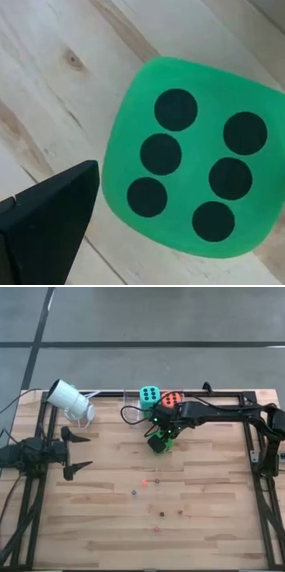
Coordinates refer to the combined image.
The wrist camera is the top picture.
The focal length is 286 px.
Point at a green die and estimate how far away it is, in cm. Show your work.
Position in the image: (200, 159)
Edge pixels: (168, 246), (233, 73)
Size in pixels = √((233 - 168)² + (246 - 73)²) = 185 px
Actual size ≈ 7.6 cm
Depth = focal length × actual size / size in pixels = 286 × 7.6 / 185 = 11.7 cm
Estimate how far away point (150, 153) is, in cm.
11.6
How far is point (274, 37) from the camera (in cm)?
18.5
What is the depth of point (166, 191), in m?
0.116
